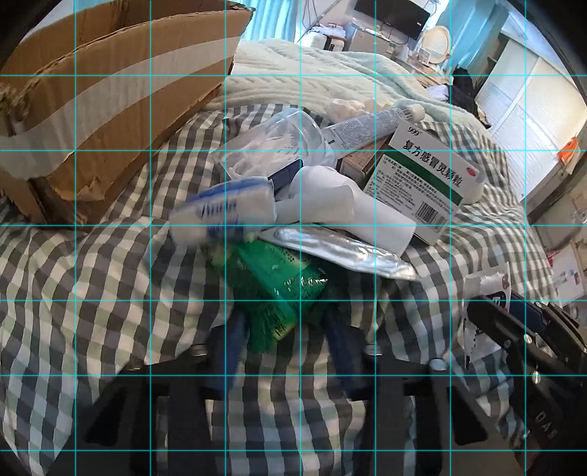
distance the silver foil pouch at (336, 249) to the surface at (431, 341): 9.8 centimeters
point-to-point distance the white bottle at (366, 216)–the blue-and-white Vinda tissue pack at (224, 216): 10.3 centimeters
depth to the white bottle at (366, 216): 15.8 centimeters
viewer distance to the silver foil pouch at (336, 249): 12.2 centimeters
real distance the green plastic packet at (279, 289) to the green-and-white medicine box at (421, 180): 13.7 centimeters
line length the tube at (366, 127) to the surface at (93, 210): 23.0 centimeters
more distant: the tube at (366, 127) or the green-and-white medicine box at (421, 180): The tube
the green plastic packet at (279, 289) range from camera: 10.7 centimeters
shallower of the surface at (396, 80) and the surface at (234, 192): The surface at (234, 192)
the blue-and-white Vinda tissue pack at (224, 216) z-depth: 10.9 centimeters
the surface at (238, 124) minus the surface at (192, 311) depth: 9.4 centimeters
